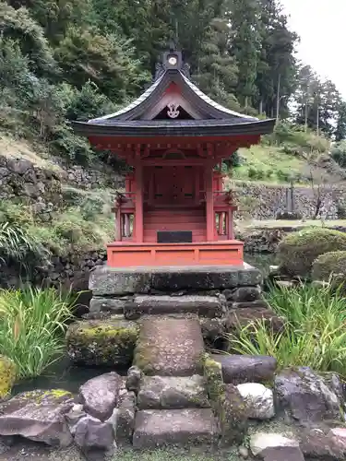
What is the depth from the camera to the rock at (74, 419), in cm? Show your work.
Edge pixels: (80, 403), (72, 434)
Actual span across the line of sight ≈ 26.8 cm
Span in the image = √((80 - 72)² + (434 - 403)²) = 32 px
Focal length ≈ 360 px
Depth = focal length × actual span / span in the image = 360 × 26.8 / 32 = 301.5 cm
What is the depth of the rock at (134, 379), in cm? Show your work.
Edge pixels: (136, 366), (130, 391)
Actual span across the line of sight ≈ 24.8 cm
Span in the image = √((136 - 130)² + (391 - 366)²) = 26 px
Depth = focal length × actual span / span in the image = 360 × 24.8 / 26 = 343.4 cm
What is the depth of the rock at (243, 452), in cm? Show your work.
Edge pixels: (243, 446), (243, 459)
Actual span across the line of sight ≈ 10.2 cm
Span in the image = 459 - 446 = 13 px
Depth = focal length × actual span / span in the image = 360 × 10.2 / 13 = 282.5 cm
